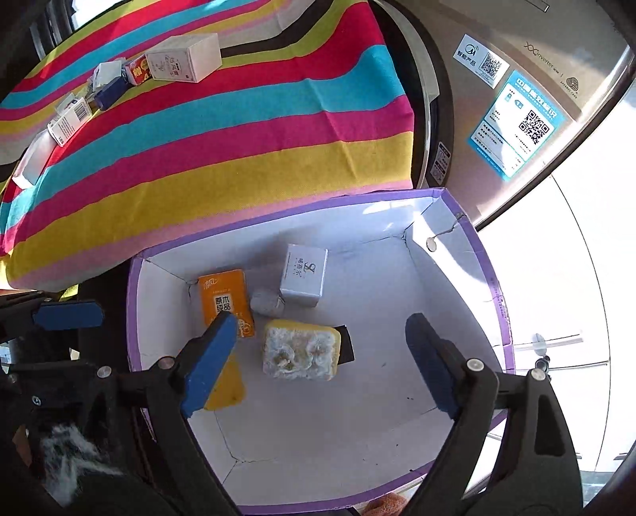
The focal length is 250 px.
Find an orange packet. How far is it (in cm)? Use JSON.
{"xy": [225, 299], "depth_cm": 23.9}
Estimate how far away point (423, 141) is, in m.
0.233
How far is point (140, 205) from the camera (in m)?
0.149
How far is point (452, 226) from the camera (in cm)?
22.3
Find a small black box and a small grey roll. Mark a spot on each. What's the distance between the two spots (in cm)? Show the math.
Small black box: at (347, 344), depth ≈ 22.6 cm
Small grey roll: at (266, 302), depth ≈ 22.7 cm
Offset across the image ≈ 9.0 cm
Depth offset = 22.7 - 22.6 = 0.1 cm
Distance = √(offset across the image² + depth offset²) = √(9.0² + 0.1²) = 9.0 cm
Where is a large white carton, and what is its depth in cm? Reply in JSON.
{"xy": [185, 57], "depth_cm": 17.7}
